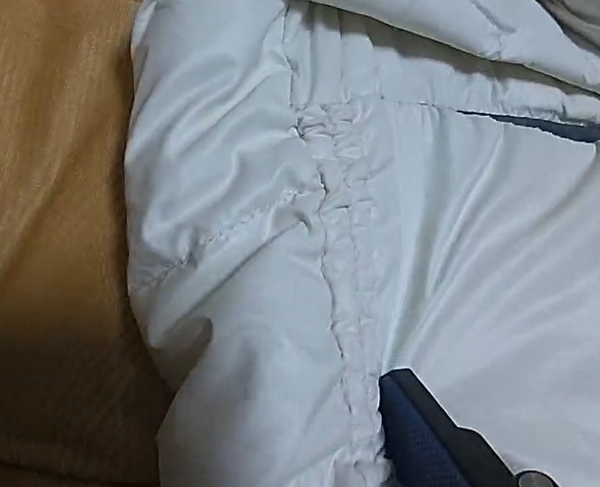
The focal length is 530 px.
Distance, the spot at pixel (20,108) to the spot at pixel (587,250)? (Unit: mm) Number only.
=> 169
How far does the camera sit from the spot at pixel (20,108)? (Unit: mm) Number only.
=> 110
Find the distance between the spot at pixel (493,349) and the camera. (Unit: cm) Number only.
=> 13.0
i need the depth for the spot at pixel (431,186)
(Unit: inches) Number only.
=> 5.0
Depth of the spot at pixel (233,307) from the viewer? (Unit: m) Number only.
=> 0.091
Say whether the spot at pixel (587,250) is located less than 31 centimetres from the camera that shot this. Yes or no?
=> Yes.
